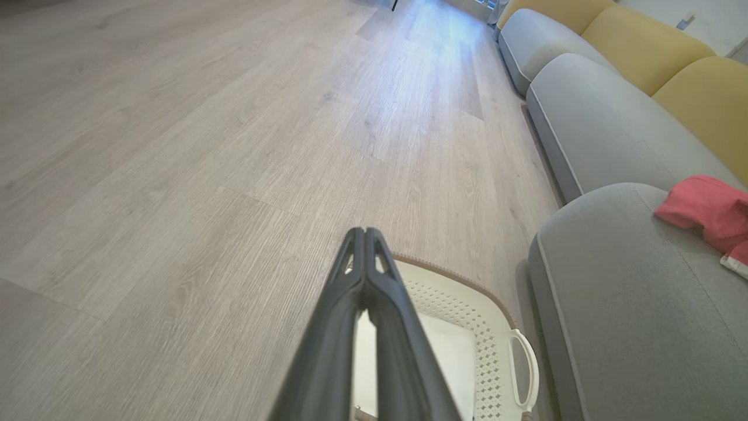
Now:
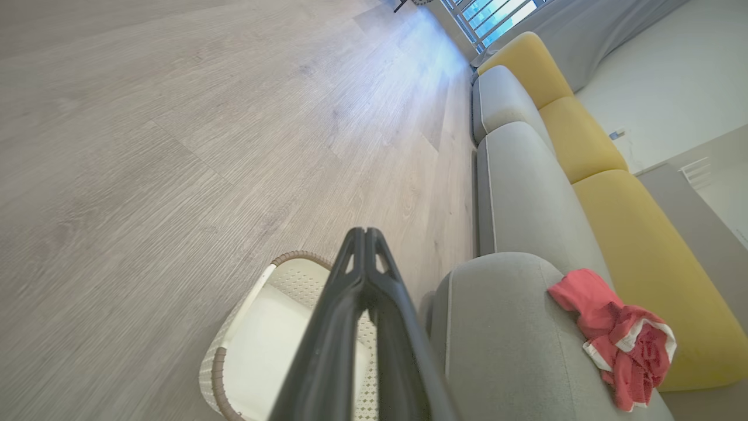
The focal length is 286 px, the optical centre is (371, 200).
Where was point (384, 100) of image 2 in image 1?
[410, 94]
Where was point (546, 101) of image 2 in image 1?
[586, 22]
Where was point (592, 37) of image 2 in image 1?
out of view
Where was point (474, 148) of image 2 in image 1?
[522, 102]
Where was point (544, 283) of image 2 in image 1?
[648, 207]
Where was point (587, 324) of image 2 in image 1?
[716, 235]
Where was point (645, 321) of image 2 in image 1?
out of view
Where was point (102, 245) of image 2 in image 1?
[213, 295]
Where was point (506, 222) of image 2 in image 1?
[585, 162]
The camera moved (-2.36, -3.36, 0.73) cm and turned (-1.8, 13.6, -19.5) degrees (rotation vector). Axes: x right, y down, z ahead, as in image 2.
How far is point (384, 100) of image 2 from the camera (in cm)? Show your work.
Same point in image 1: (410, 94)
Lens distortion: small
With the camera's turn undone = (410, 94) rotated by (1.8, -13.6, 19.5) degrees = (378, 94)
Shift in x = 378 - 384 = -6 px, too small to triangulate
Estimated depth: about 124.7 cm
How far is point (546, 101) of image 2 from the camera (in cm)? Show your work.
Same point in image 1: (586, 22)
Lens distortion: too large to triangulate
Estimated depth: about 259.7 cm
